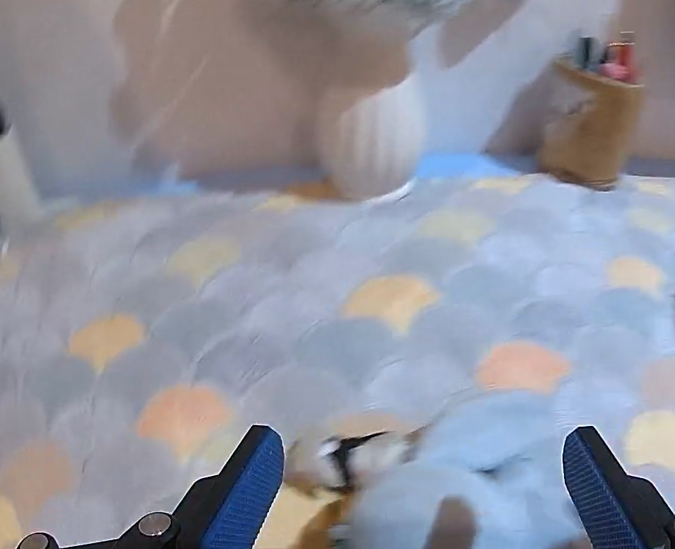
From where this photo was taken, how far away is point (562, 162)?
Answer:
39.6 cm
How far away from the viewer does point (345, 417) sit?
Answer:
22.4 cm
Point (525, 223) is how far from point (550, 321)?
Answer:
10.2 cm
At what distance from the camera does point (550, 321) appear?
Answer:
26.3 cm
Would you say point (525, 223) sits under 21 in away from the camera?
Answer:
yes
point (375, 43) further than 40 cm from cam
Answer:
no
